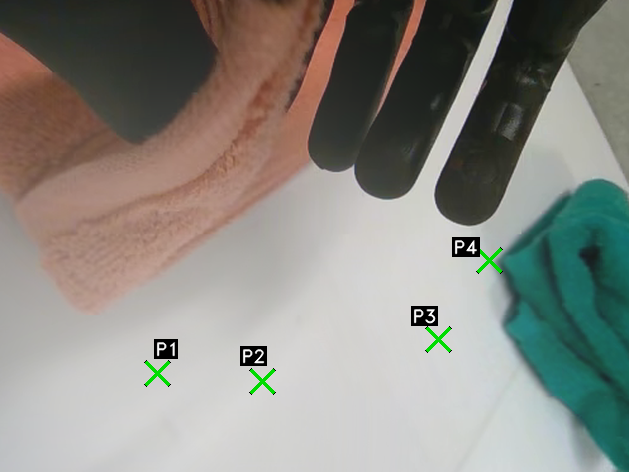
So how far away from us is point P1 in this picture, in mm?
~190 mm
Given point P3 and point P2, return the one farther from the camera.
point P3
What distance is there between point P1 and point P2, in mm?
~46 mm
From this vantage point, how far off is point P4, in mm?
~354 mm
